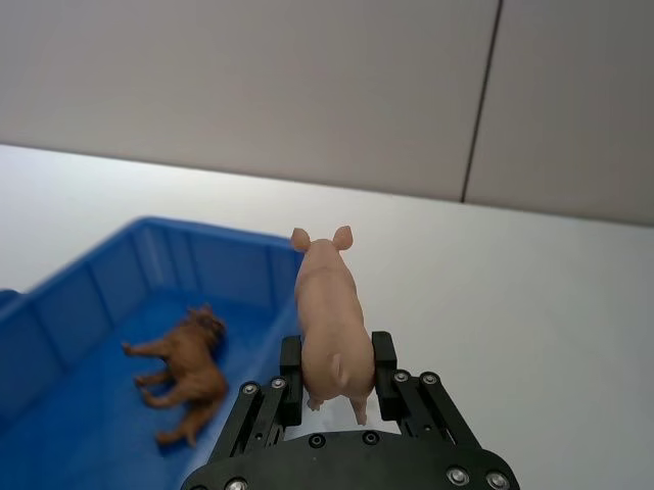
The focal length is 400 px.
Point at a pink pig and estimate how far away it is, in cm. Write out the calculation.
Location: (329, 306)
Edges: (301, 329), (363, 323)
Apparent size = √((363 - 301)² + (329 - 323)²) = 62 px
Real size ≈ 2.6 cm
Distance = focal length × real size / apparent size = 400 × 2.6 / 62 = 16.8 cm
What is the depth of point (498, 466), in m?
0.101
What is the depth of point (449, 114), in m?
0.479
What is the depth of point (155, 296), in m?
0.367
